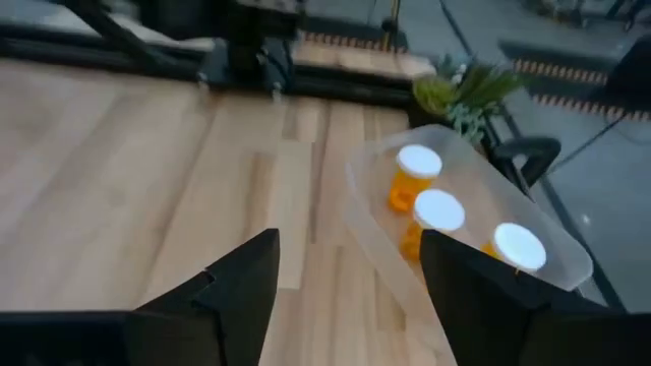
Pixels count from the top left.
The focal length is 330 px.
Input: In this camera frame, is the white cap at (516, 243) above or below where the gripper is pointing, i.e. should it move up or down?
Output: Down
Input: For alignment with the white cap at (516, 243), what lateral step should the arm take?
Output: 153 mm to the right
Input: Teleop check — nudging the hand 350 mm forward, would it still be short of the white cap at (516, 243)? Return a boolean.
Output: False
